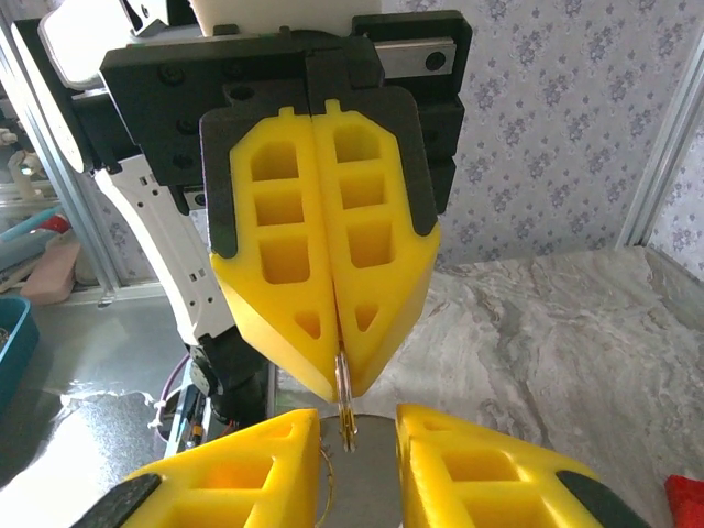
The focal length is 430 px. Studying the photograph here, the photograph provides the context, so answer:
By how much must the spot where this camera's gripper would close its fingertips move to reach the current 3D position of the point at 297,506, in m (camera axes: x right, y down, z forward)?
(-0.010, 0.002, -0.027)

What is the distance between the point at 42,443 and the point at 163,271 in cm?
29.7

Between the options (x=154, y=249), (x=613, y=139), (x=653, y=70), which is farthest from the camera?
(x=613, y=139)

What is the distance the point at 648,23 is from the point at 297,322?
0.83 meters

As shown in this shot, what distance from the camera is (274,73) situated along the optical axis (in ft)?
0.38

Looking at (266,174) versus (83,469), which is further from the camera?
(83,469)

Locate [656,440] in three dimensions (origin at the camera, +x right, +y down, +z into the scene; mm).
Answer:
(357, 208, 501)

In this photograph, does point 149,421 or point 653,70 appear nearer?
point 149,421

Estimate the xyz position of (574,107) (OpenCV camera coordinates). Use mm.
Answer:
(374, -266, 719)

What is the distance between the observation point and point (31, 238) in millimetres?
837

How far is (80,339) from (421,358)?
53.0cm

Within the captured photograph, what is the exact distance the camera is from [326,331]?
88mm

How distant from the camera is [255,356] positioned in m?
0.49

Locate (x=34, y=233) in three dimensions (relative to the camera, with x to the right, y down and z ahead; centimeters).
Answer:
(-64.1, -6.2, 85.4)

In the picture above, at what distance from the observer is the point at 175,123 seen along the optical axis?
121 mm

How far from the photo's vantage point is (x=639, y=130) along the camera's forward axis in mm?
759

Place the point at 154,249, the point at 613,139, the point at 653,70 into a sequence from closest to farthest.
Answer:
the point at 154,249 → the point at 653,70 → the point at 613,139

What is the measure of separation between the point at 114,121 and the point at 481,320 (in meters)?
0.55

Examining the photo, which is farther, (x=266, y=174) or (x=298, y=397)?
(x=298, y=397)

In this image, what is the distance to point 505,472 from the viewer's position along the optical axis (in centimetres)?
6.9

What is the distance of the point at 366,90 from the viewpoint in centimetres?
10.7

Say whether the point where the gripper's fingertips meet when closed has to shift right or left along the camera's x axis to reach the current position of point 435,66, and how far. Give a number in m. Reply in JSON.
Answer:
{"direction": "right", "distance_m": 0.024}

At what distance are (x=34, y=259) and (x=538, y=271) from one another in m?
0.96

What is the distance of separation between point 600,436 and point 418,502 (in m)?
0.55

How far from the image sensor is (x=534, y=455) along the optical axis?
0.07 metres

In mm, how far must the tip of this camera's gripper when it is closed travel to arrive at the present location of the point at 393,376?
516

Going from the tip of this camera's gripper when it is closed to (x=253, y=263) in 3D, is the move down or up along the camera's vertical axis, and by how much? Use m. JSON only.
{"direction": "up", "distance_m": 0.036}
